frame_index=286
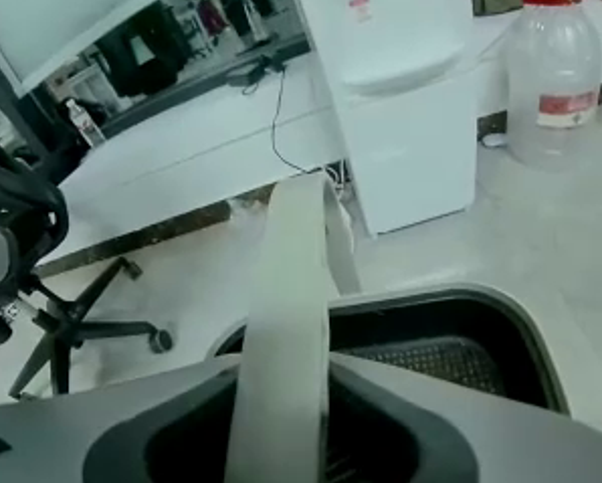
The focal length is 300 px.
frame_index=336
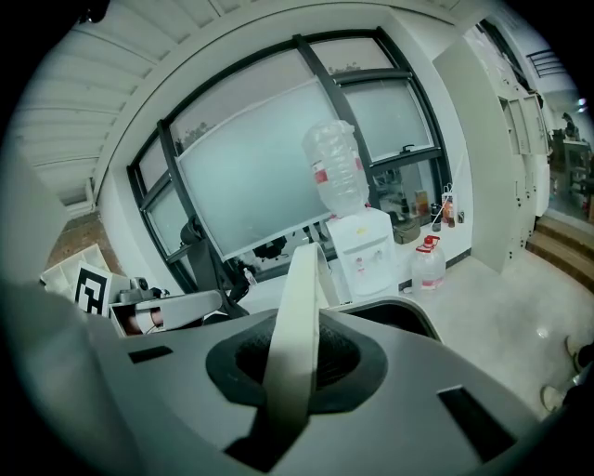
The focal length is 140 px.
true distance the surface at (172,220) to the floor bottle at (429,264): 252.5 cm
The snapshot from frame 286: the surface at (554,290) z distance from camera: 57.3 cm
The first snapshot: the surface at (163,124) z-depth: 96.1 cm
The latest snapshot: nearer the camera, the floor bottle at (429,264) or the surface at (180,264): The floor bottle at (429,264)
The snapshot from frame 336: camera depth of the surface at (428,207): 127.7 cm
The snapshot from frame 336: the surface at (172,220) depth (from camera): 134.1 cm
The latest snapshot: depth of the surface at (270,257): 152.4 cm
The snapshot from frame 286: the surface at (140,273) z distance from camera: 108.1 cm
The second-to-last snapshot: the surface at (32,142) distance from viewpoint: 102.7 cm
